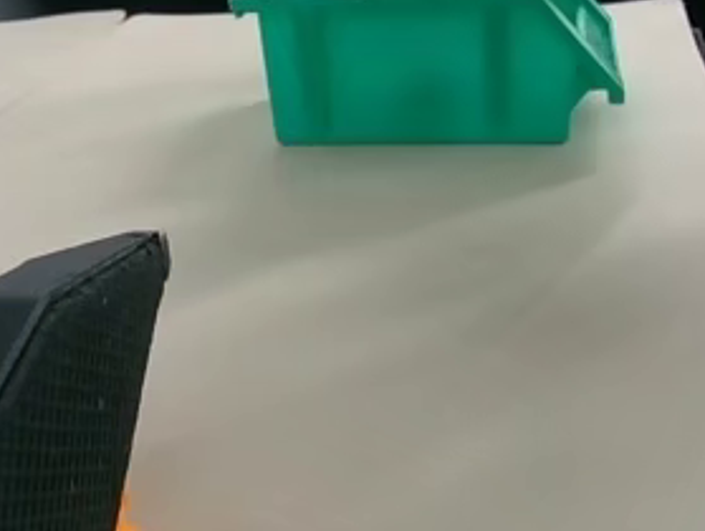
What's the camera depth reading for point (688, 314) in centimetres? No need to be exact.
34 cm.

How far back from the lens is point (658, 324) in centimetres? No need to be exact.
33 cm.

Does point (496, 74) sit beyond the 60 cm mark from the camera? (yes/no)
No.

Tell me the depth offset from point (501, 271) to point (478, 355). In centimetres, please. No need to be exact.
-5 cm.

